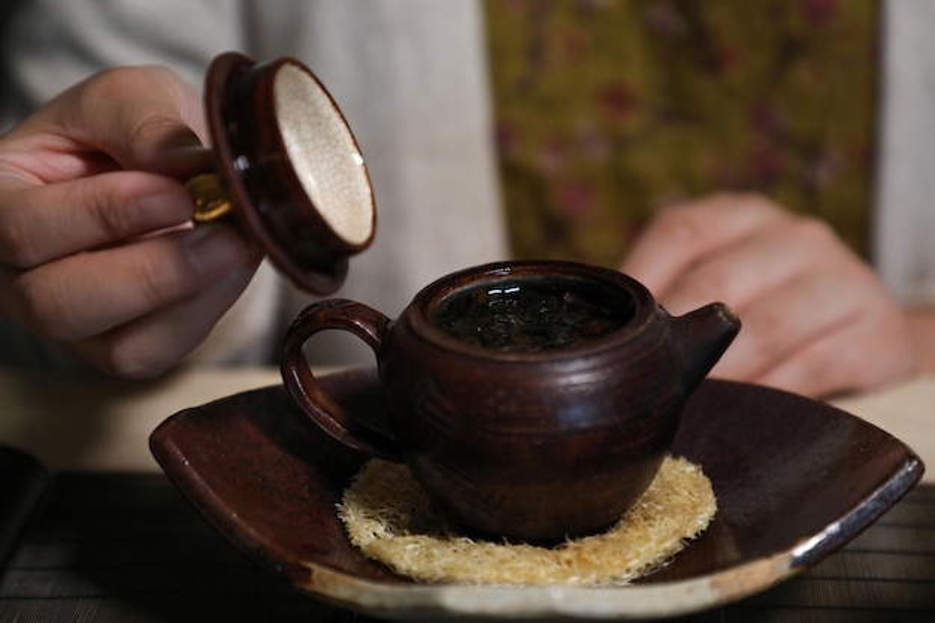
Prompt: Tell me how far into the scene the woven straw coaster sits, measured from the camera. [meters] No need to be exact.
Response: 0.43m

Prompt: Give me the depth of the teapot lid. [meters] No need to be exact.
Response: 0.41m

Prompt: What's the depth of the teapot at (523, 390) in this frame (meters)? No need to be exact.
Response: 0.42m

